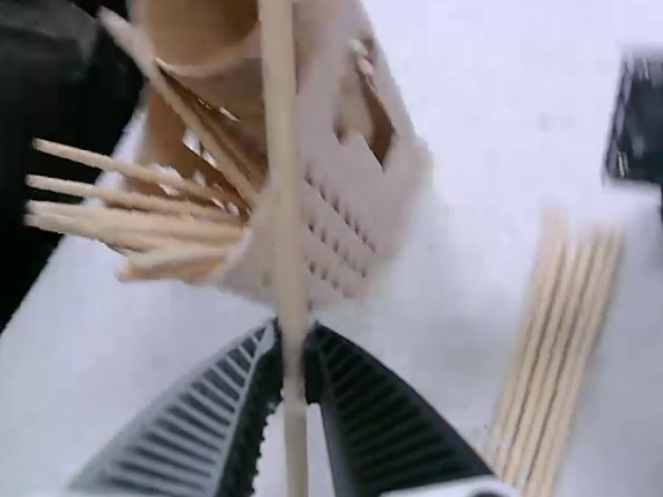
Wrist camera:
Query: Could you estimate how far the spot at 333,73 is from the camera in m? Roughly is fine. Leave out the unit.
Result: 0.21
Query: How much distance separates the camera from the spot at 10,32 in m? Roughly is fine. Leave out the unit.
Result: 0.53
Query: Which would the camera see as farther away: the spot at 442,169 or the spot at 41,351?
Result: spot at 41,351
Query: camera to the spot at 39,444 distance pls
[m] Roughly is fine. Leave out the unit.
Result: 0.42
